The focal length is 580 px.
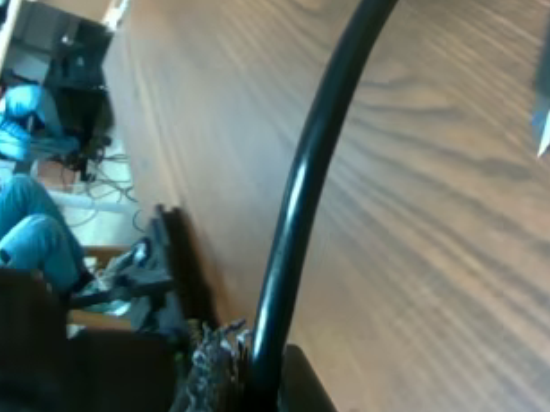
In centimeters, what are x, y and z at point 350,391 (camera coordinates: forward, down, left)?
(27.2, 8.4, -3.4)

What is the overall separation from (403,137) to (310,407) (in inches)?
8.47

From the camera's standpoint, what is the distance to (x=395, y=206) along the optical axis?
26.9cm

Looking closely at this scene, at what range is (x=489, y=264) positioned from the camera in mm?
222

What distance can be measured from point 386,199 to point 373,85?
0.063m

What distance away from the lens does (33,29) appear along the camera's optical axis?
3.090 metres

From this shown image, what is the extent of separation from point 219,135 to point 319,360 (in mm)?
204

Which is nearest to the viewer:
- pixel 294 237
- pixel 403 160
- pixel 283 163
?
pixel 294 237

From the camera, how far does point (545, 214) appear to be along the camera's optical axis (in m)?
0.206

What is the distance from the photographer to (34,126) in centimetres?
311.9

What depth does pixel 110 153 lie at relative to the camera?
3221 mm

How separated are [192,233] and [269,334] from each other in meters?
0.365

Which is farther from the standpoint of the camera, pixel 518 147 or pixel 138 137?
pixel 138 137

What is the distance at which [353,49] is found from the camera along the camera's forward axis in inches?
3.71

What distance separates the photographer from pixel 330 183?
31.2 centimetres

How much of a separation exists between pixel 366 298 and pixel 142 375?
0.140 metres

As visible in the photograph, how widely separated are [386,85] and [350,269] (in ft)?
0.306

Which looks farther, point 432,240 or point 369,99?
point 369,99

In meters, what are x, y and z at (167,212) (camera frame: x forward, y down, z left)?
(0.479, 0.005, 0.088)

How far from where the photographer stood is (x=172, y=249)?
41.9 cm

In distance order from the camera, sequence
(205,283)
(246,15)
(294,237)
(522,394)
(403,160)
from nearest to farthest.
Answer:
(294,237)
(522,394)
(403,160)
(205,283)
(246,15)

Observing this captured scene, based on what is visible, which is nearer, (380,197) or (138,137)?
(380,197)

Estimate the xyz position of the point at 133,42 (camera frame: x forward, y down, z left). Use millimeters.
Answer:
(692, -200, 172)
